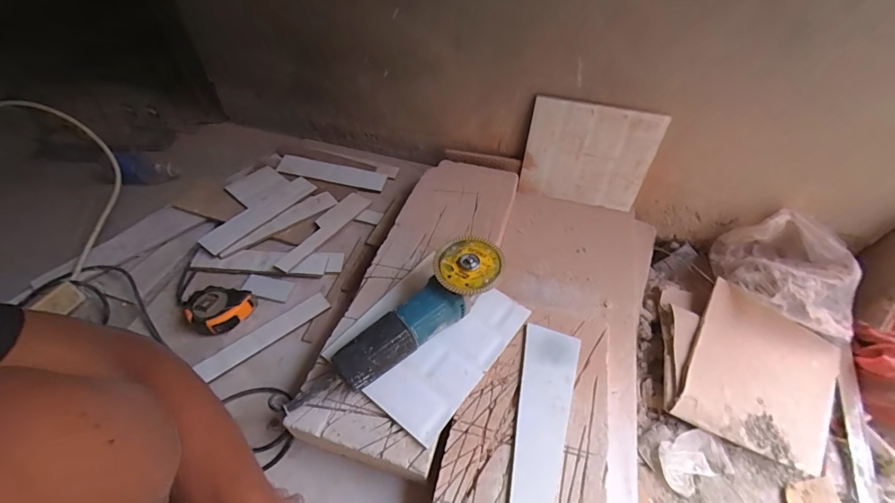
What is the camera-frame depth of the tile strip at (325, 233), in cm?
80.1
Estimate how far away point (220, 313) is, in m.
0.646
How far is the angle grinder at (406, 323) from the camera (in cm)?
54.0
